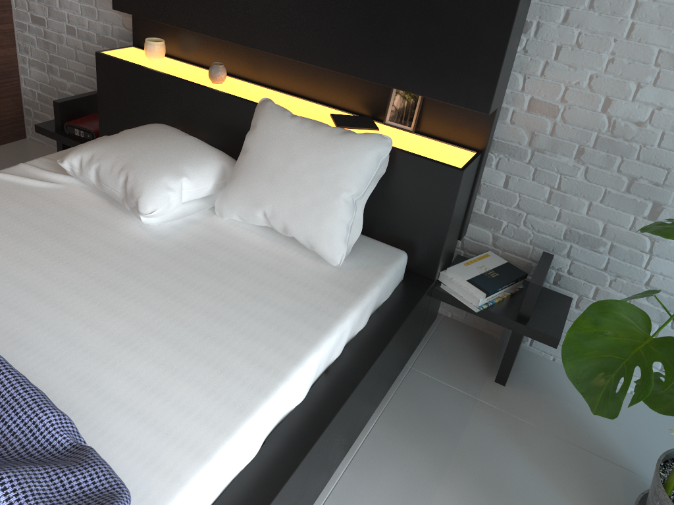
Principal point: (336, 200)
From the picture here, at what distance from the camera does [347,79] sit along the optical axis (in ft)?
7.25

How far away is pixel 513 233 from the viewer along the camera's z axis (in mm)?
2185

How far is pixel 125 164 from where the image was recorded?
1.96 meters

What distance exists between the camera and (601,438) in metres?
1.97

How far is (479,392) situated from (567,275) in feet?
1.75

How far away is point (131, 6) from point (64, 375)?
1668mm

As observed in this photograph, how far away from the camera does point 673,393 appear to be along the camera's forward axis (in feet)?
5.21

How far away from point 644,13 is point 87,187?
193cm

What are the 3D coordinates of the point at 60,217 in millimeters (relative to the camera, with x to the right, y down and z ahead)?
(-905, 57, 1906)

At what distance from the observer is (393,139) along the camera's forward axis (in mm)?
2038

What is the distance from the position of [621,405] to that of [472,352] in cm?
118

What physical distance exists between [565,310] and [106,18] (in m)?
2.41

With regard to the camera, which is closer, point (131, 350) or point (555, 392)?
point (131, 350)

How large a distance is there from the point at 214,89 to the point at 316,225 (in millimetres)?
775

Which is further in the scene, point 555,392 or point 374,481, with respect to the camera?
point 555,392

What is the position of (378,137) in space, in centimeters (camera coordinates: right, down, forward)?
(14, -21, 190)

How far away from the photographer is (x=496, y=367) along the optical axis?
2213 millimetres

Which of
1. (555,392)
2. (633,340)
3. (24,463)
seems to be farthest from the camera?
(555,392)

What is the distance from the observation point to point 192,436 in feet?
4.03

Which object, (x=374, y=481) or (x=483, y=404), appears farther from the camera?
(x=483, y=404)

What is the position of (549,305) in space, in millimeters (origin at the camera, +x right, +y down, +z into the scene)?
(764, 376, 2085)

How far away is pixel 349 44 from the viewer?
6.66 feet

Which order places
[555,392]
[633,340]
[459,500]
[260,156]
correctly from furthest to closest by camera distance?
1. [555,392]
2. [260,156]
3. [459,500]
4. [633,340]
